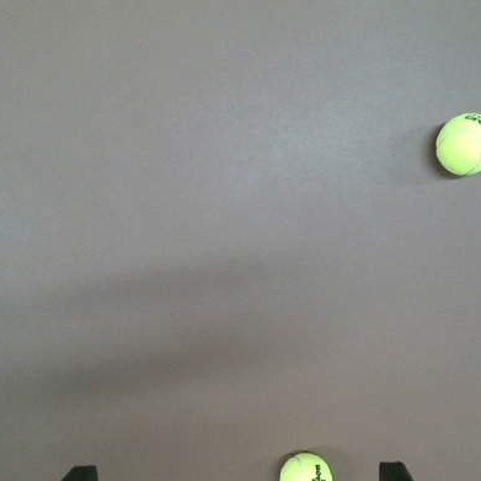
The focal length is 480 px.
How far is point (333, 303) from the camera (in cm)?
59.8
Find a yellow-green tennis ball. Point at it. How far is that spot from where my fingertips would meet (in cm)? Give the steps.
Where the fingertips would meet: at (239, 470), depth ~ 16.4 cm
Yellow-green tennis ball: at (469, 140), depth ~ 51.2 cm
Forward = object depth - fingertip depth = 51.2 - 16.4 = 34.8 cm
Right of the fingertips ~ 22.5 cm
Down from the fingertips ~ -22.9 cm
Distance = sqrt(forward**2 + right**2 + down**2) = sqrt(34.8**2 + 22.5**2 + (-22.9)**2) = 47.3 cm
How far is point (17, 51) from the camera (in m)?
0.527
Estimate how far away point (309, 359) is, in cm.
61.3
